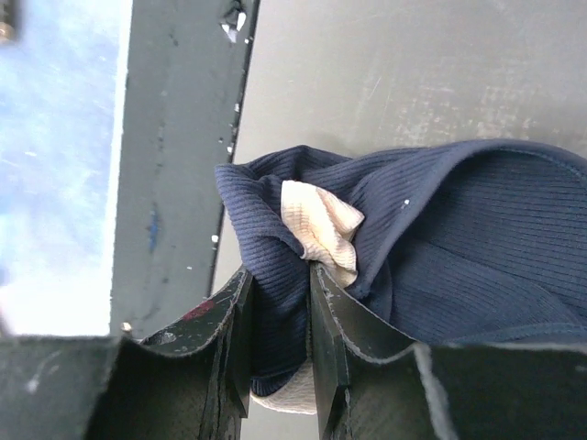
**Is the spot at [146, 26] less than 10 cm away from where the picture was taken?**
no

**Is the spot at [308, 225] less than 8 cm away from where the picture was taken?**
no

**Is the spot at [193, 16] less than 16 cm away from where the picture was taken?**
no

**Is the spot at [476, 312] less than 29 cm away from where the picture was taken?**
yes

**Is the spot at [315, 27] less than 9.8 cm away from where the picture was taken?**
no

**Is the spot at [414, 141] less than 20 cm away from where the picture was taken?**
yes

